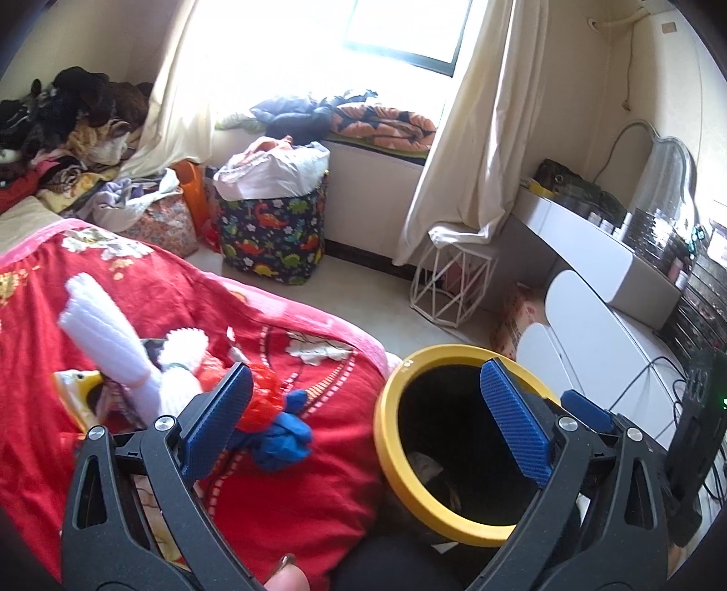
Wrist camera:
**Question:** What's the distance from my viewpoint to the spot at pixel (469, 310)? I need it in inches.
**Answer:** 51.8 in

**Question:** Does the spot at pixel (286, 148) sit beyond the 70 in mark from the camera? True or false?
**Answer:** False

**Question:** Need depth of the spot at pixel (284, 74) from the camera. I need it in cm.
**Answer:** 145.3 cm

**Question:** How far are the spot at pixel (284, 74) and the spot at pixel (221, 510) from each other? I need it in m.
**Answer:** 2.150 m

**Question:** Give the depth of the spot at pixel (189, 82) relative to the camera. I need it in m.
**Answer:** 1.033 m

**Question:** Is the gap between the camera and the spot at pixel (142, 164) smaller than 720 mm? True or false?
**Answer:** False

